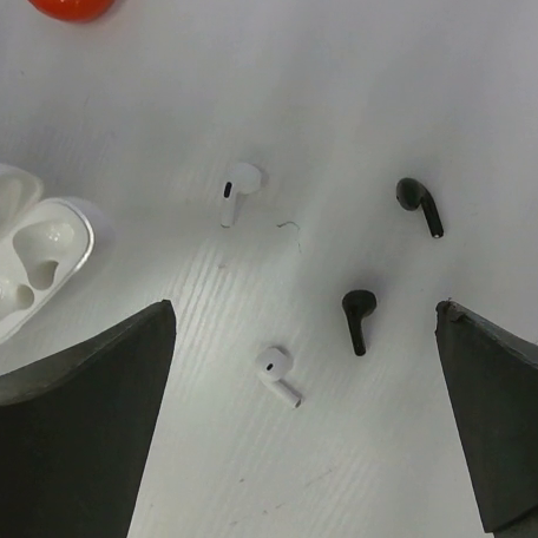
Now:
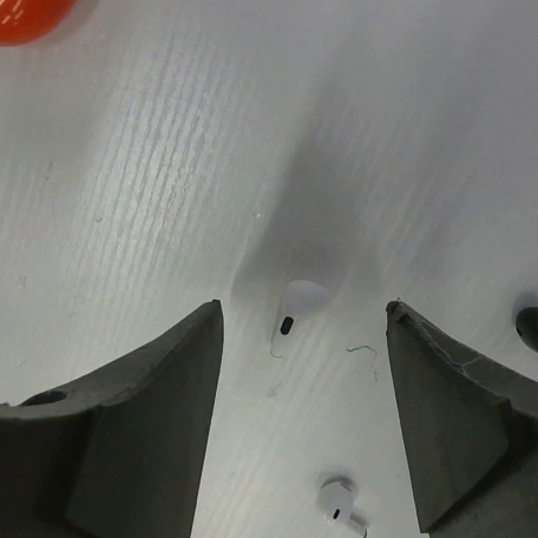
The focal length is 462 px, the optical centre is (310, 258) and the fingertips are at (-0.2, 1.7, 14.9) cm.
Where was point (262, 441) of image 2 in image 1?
[216, 311]
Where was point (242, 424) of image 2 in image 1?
[200, 293]
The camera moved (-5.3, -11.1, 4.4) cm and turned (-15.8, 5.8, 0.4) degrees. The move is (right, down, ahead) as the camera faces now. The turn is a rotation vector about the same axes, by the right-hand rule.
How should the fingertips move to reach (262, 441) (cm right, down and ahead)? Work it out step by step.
In image 1: (216, 311)
Lens distortion: small
Without the rotation = (216, 311) rotated by (15.8, -5.8, -0.4) degrees = (165, 183)
Disparity in y = 183 − 441 = -258 px
Pixels from centre = 183 − 258 = -75 px
Depth = (focal length × move down − pixels from centre × move ahead) / disparity = (462 × (-11.1) − (-75) × 4.4) / (-258) = (-5128.2 − (-330)) / (-258) = -4798.2 / (-258) = 18.6 cm
Right of the camera = (x − centre x) × depth / focal length = (262 − 310) × 18.6 / 462 = -1.9 cm
Down from the camera = (y − centre y) × depth / focal length = (441 − 258) × 18.6 / 462 = 7.4 cm
From the fingertips = (right, down, depth) − fingertips = (-1.9, 7.4, 18.6) − (-0.2, 1.7, 14.9) = (-1.7, 5.7, 3.7) cm
Between the fingers? no
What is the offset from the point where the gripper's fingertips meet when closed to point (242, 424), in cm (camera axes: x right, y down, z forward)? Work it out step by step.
In image 1: (200, 293)
Lens distortion: small
Without the rotation = (200, 293) rotated by (15.8, -5.8, -0.4) degrees = (146, 164)
Disparity in y = 164 − 424 = -260 px
Pixels from centre = 164 − 258 = -94 px
Depth = (focal length × move down − pixels from centre × move ahead) / disparity = (462 × (-11.1) − (-94) × 4.4) / (-260) = (-5128.2 − (-413.6)) / (-260) = -4714.6 / (-260) = 18.1 cm
Right of the camera = (x − centre x) × depth / focal length = (242 − 310) × 18.1 / 462 = -2.7 cm
Down from the camera = (y − centre y) × depth / focal length = (424 − 258) × 18.1 / 462 = 6.5 cm
From the fingertips = (right, down, depth) − fingertips = (-2.7, 6.5, 18.1) − (-0.2, 1.7, 14.9) = (-2.5, 4.8, 3.2) cm
Between the fingers? no
